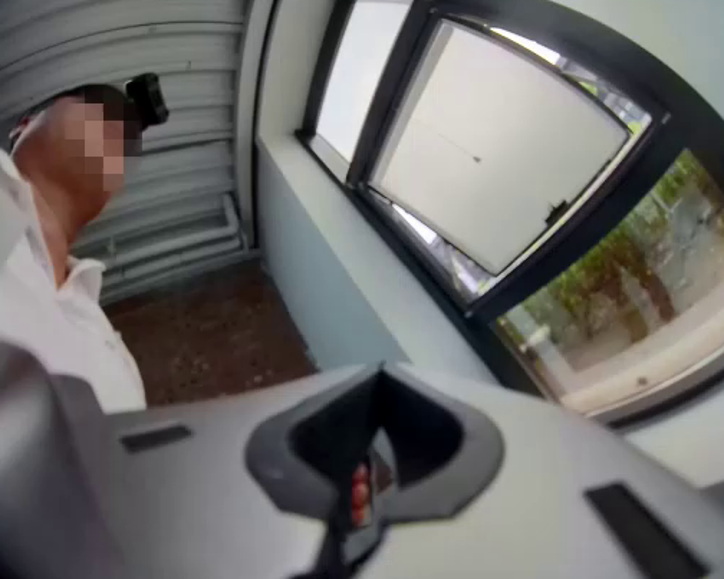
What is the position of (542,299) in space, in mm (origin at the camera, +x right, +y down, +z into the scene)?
(1503, 129, 1481)

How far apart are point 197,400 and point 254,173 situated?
172.2 centimetres

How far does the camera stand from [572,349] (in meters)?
1.266

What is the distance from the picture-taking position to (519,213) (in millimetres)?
711

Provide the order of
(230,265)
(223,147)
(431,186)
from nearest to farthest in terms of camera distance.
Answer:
(431,186)
(223,147)
(230,265)

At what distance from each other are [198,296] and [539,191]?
235.8 cm

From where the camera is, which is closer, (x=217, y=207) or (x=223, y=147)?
(x=223, y=147)

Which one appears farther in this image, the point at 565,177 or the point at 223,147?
the point at 223,147

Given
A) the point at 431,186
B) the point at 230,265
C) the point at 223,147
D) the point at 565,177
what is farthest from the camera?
the point at 230,265

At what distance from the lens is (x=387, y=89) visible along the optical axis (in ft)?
1.964

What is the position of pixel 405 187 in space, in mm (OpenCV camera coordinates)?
(208, -488, 945)

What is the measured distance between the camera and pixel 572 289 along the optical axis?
127.9cm

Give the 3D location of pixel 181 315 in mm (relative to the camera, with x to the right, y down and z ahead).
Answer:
(-1467, 250, 1517)

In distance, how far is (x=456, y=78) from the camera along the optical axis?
52.5cm

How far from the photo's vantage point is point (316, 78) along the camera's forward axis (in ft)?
3.089

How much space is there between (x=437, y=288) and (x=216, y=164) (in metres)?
1.818

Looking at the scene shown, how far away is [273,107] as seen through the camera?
999 millimetres

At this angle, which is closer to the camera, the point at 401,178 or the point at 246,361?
the point at 401,178

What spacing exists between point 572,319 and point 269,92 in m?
2.675

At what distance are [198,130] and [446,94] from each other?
63.97 inches

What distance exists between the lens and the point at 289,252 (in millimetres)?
1267

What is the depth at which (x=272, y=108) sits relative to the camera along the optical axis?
100.4 centimetres

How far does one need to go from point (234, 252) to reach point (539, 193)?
2.153 meters
